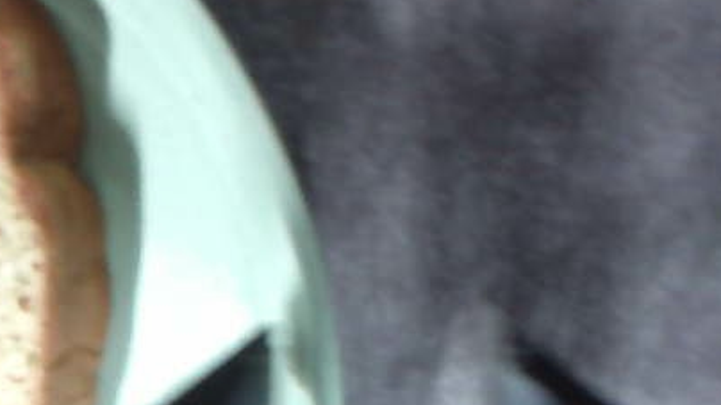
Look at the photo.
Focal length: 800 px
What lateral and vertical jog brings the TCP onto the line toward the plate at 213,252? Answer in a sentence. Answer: Go 31 millimetres left and 10 millimetres up.
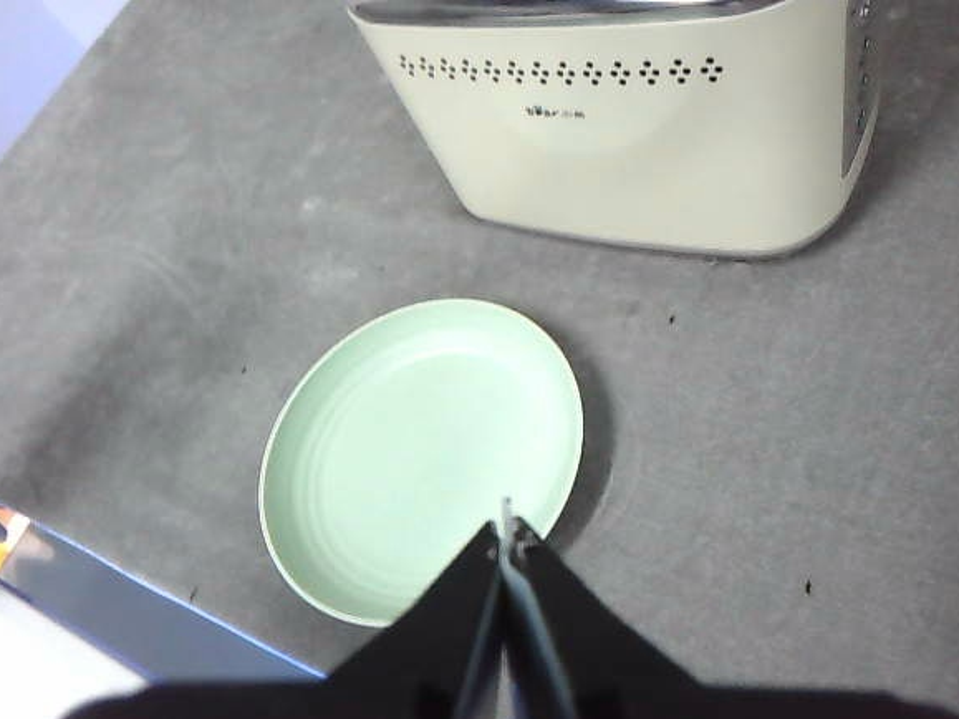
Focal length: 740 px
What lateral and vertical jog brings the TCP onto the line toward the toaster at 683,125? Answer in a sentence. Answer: Go 81 millimetres right and 64 millimetres up.
